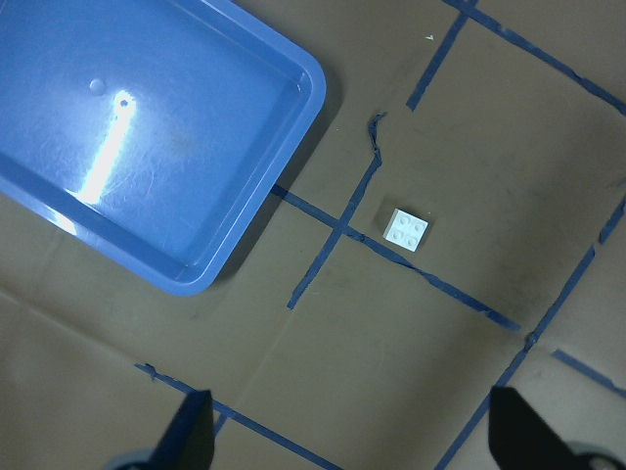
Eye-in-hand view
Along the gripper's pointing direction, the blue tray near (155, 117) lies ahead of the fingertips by 0.302 metres.
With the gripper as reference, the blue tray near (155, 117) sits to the left.
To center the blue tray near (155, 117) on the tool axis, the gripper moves 0.171 metres to the left and 0.147 metres up.
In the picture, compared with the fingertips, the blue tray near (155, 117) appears higher.
